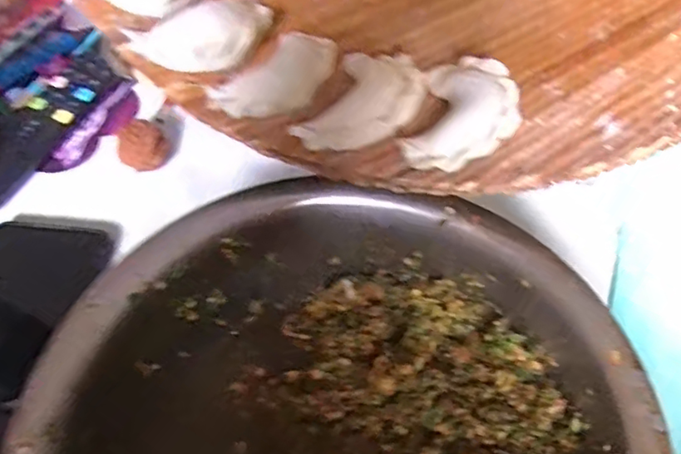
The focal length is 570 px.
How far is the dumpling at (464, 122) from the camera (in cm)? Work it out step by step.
Endpoints: (403, 140), (507, 140)
Real size ~ 4.6 cm
Size in the image = 507 - 403 = 104 px
Depth = focal length * real size / size in the image = 570 * 4.6 / 104 = 25.2 cm
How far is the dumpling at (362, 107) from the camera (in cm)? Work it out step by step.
Endpoints: (289, 131), (423, 75)
Real size ~ 6.4 cm
Size in the image = sqrt((423 - 289)**2 + (131 - 75)**2) = 145 px
Depth = focal length * real size / size in the image = 570 * 6.4 / 145 = 25.2 cm
